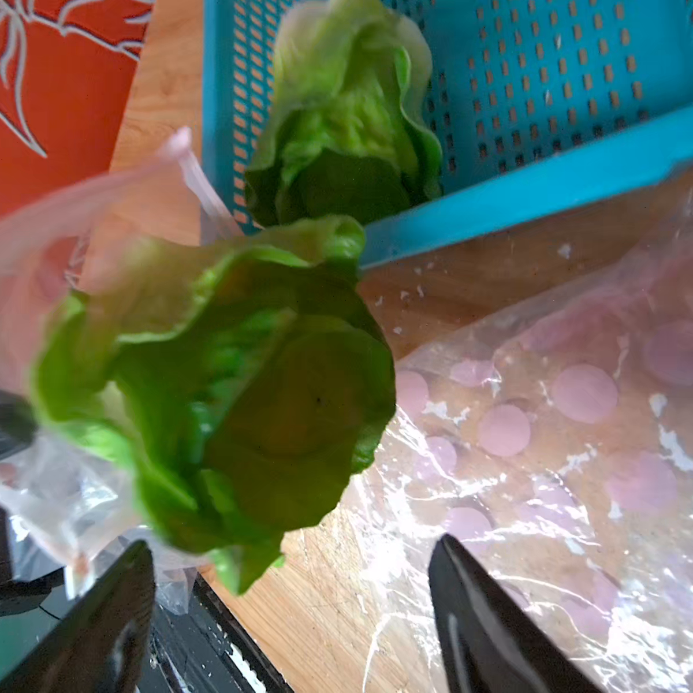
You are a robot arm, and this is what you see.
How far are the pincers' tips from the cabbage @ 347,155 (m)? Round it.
0.15 metres
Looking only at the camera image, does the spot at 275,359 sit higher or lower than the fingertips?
higher
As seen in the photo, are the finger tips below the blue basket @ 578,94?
yes
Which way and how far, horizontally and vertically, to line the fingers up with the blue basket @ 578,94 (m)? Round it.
0.15 metres to the right / 0.10 metres up
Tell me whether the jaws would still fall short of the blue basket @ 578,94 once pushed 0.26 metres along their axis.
no
